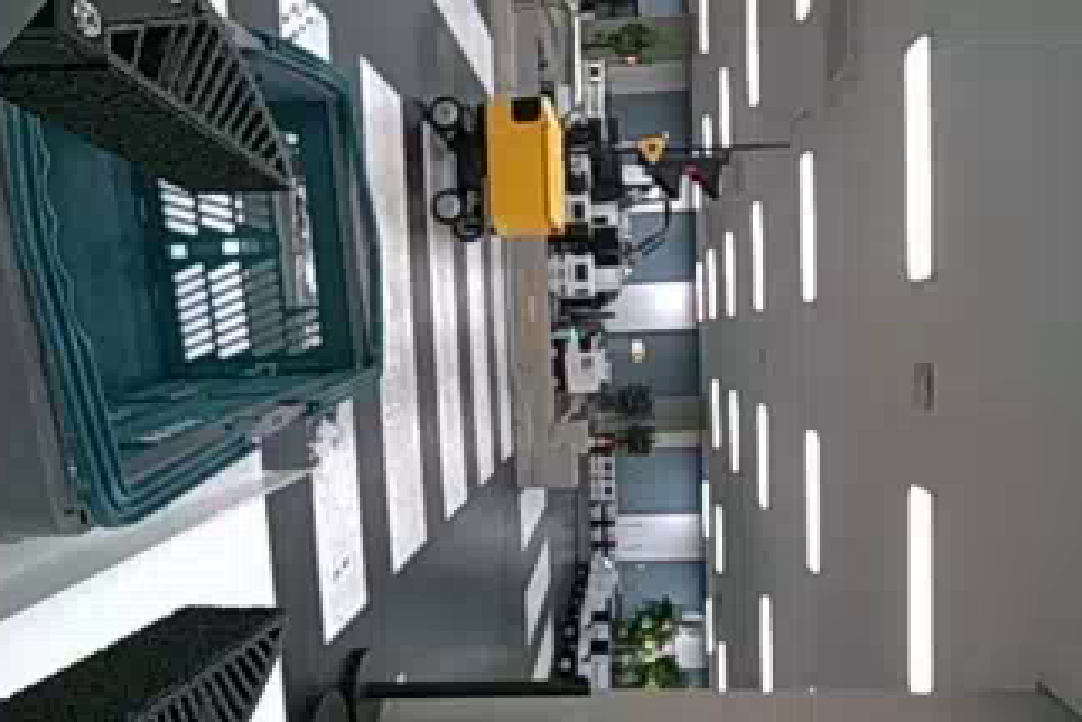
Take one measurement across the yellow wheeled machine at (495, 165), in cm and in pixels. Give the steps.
Real span ≈ 71.1 cm
Opposite edges: (495, 99), (495, 230)
Apparent span = 230 − 99 = 131 px
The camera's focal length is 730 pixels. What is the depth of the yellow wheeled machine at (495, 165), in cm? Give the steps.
Distance from the camera = focal length × real span ÷ apparent span = 730 × 71.1 ÷ 131 = 396.2 cm
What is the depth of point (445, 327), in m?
4.259
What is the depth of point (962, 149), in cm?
345.3
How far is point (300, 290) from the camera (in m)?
0.501
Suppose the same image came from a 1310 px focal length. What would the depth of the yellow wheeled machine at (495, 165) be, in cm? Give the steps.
Distance from the camera = focal length × real span ÷ apparent span = 1310 × 71.1 ÷ 131 = 711.0 cm
